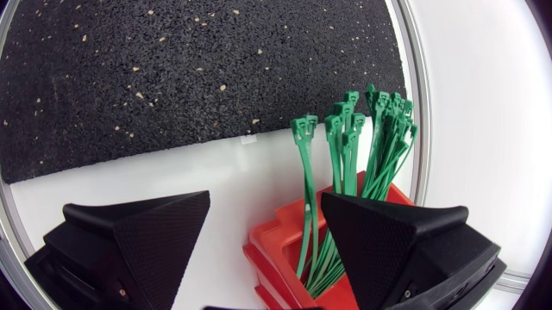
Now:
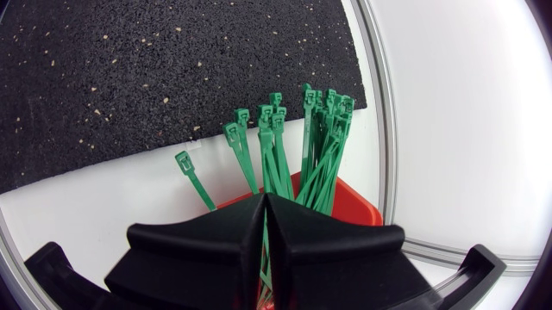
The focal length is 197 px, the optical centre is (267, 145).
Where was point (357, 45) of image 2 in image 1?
[400, 47]
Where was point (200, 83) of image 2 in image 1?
[261, 73]
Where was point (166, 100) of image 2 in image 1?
[223, 87]
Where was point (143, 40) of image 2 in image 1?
[197, 19]
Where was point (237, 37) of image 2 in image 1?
[297, 28]
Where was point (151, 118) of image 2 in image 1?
[205, 106]
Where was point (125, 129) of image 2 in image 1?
[173, 117]
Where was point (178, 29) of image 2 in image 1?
[236, 12]
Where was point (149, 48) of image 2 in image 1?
[204, 29]
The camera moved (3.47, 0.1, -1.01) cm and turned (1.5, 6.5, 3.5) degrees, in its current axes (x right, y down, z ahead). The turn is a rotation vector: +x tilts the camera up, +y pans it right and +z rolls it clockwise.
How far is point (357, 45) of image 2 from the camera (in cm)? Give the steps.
Match in image 1: (400, 47)
Lens distortion: too large to triangulate
Depth ≈ 34.7 cm
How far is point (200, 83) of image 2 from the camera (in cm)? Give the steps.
Match in image 1: (261, 73)
Lens distortion: too large to triangulate
Depth ≈ 16.7 cm
